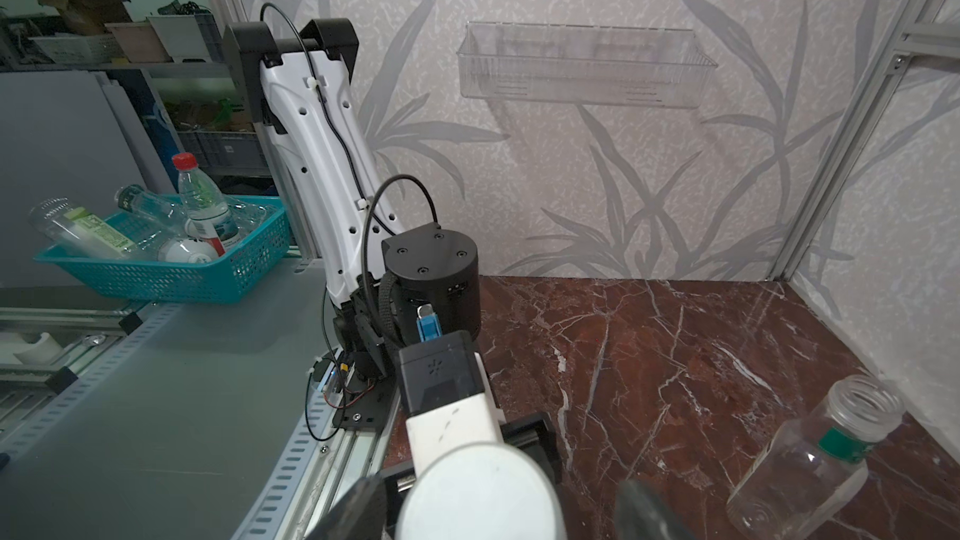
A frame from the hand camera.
> In a mirrored copy of this image, which would be further left, the uncapped round bottle at (809, 474) or the white bottle cap at (479, 524)?
a: the uncapped round bottle b: the white bottle cap
a
> Suppose the uncapped round bottle at (809, 474) was accidentally set down in the white bottle cap at (479, 524)'s spot. To return it, should it go right or left in this view?
a: left b: right
b
